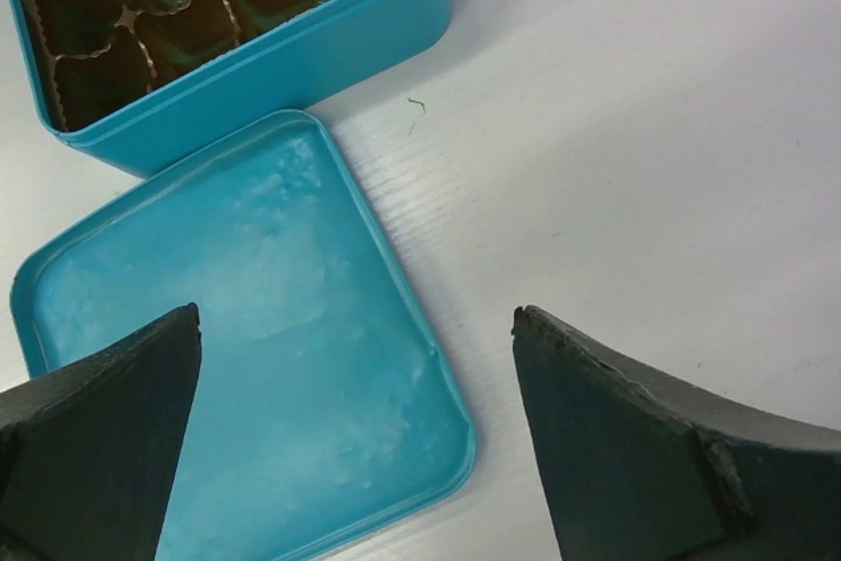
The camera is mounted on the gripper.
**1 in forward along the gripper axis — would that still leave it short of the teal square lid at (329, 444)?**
No.

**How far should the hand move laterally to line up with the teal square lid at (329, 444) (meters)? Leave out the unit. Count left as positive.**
0.012

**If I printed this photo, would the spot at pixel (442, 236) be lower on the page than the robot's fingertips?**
No.

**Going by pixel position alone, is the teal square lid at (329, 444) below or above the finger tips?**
Below.

